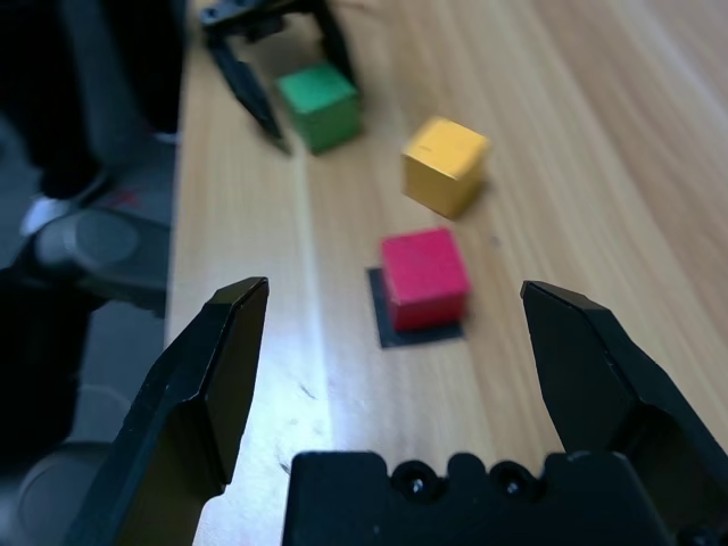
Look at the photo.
### I need to know: is the surface at column 264, row 402 over 41 centimetres from the camera? Answer yes or no.
No.

### How far does the camera sit from the surface at column 428, row 315?
Approximately 25.2 centimetres.

### What's the z-distance of the surface at column 687, row 224 from the camera?
Approximately 28.4 centimetres.

### Depth reading at the surface at column 645, row 205?
Approximately 29.4 centimetres.

### What is the true 3D distance from the surface at column 55, row 501 to the surface at column 645, row 205?
Approximately 46.4 centimetres.

